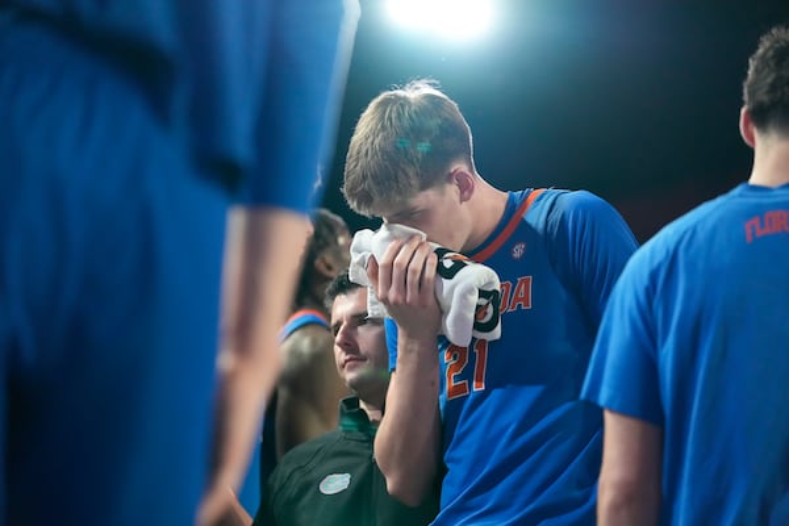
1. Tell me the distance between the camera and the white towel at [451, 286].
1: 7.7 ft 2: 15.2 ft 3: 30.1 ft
1: 7.7 ft
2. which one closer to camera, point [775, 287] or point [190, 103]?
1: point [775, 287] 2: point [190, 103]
2: point [190, 103]
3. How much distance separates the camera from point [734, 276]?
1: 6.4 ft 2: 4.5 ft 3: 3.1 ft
1: 6.4 ft
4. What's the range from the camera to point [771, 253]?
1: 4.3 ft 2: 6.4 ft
2: 6.4 ft
